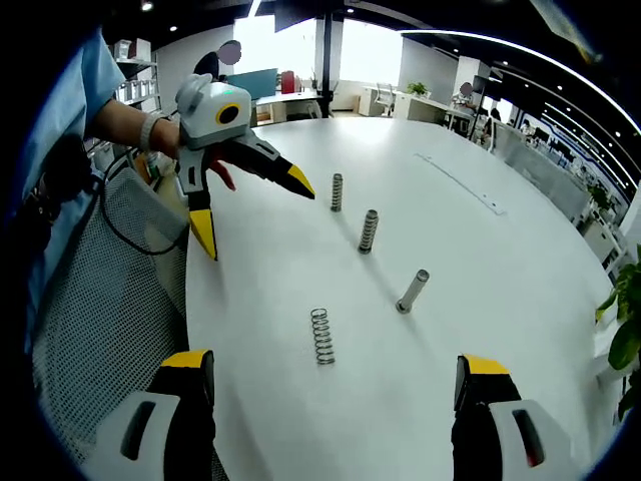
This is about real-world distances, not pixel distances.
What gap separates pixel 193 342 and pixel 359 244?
0.229 metres

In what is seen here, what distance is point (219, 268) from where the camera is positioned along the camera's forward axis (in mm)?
238

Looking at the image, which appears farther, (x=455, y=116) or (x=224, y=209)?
(x=455, y=116)

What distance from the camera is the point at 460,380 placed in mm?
79

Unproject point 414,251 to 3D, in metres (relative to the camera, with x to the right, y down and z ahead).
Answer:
(0.113, -0.006, 0.270)

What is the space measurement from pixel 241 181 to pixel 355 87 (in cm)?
492.4

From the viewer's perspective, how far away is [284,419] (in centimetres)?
13.6

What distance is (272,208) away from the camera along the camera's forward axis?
1.040 feet

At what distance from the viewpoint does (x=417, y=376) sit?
164 millimetres

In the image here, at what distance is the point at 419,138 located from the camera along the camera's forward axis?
2.130ft

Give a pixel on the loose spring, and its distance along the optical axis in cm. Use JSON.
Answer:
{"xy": [321, 336], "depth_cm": 19.1}

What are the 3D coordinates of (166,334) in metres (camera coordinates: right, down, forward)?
(-0.189, 0.092, 0.181)

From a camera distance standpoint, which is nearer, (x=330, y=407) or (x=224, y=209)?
(x=330, y=407)

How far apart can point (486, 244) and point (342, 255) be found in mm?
252

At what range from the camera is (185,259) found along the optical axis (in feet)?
0.912

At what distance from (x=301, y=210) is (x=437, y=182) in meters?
0.313

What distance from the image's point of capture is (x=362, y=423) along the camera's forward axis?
13.6 centimetres

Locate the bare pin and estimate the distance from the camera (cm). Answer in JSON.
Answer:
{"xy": [411, 291], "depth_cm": 18.8}

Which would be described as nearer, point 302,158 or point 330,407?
point 330,407
